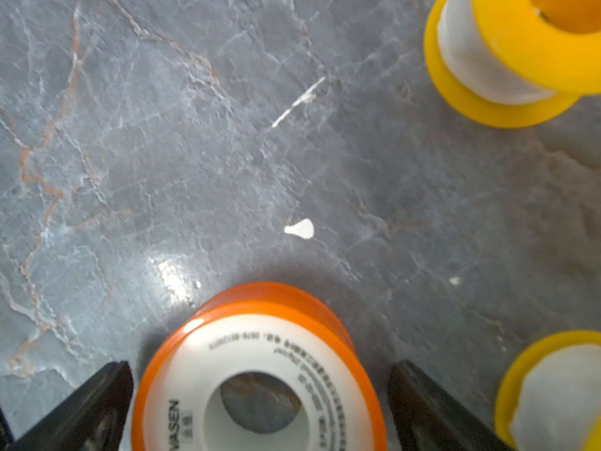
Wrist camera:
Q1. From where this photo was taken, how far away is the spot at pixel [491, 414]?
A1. Roughly 11 cm from the viewpoint.

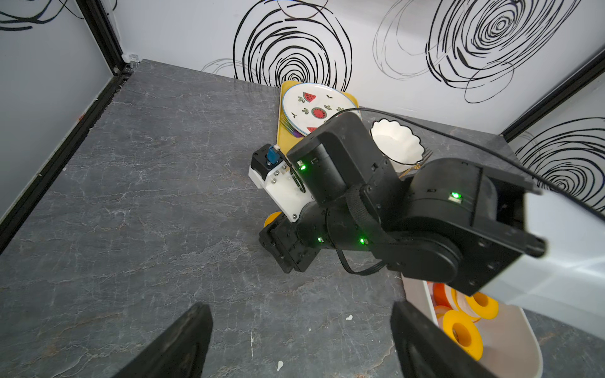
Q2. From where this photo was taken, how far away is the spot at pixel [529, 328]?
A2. Roughly 31 cm from the viewpoint.

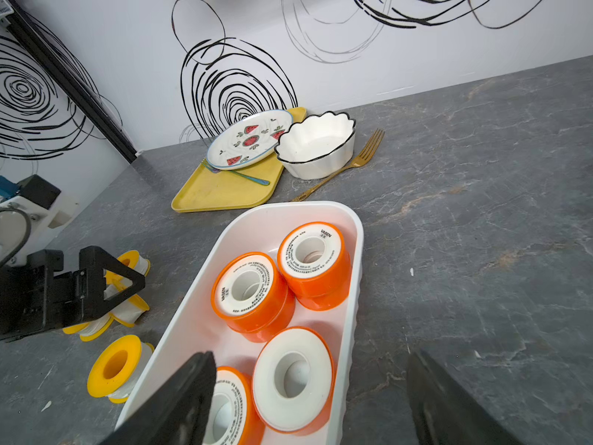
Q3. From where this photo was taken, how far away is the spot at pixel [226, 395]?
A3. Roughly 21 cm from the viewpoint.

